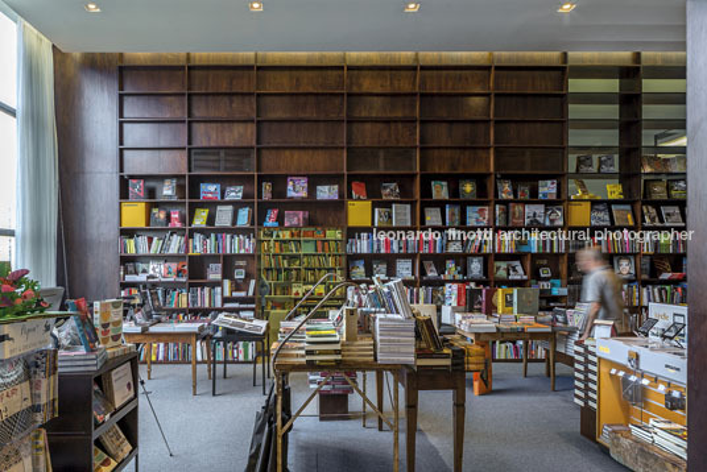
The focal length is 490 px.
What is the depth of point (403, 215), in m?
6.770
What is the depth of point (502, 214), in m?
6.729
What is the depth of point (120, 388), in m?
2.751
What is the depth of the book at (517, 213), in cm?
674.6
